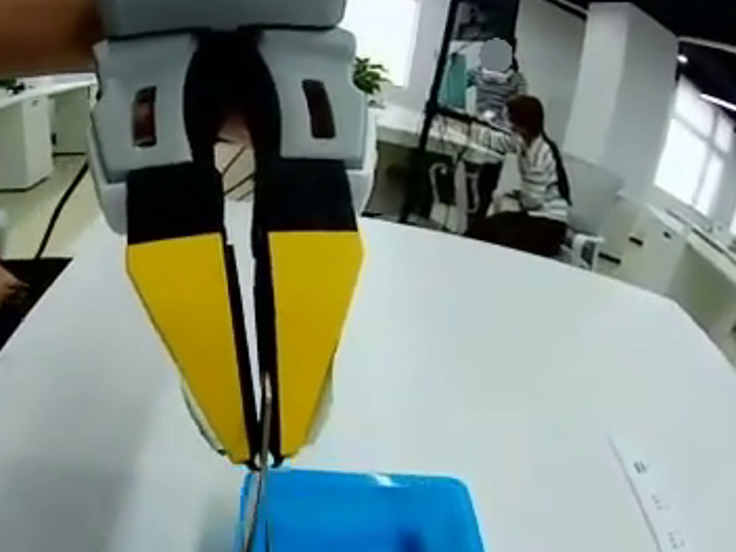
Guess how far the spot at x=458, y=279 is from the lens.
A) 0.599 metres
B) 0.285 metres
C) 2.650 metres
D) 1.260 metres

A)

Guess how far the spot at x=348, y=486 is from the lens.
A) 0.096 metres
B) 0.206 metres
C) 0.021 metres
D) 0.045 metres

B)

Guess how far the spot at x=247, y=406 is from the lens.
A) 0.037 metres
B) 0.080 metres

B)

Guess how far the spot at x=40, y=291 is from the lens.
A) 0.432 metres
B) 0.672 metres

B)

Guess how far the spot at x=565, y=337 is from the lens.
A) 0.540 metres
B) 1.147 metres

A)

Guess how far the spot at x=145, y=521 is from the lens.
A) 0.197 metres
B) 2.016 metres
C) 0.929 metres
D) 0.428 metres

A)

